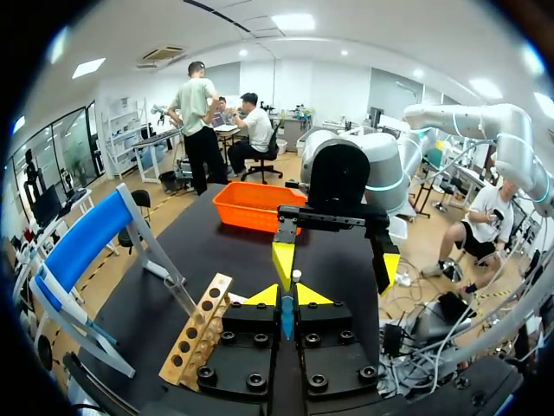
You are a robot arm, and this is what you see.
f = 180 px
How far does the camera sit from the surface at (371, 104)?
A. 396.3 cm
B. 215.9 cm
A. 396.3 cm
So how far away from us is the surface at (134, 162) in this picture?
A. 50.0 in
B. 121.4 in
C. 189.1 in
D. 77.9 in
B. 121.4 in
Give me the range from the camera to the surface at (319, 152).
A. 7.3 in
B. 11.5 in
A. 7.3 in
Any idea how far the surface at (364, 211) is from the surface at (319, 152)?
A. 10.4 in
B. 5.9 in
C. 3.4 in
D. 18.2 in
C. 3.4 in
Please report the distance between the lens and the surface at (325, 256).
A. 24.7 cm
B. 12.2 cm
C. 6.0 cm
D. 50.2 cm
D. 50.2 cm
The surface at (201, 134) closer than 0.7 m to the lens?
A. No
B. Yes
A. No
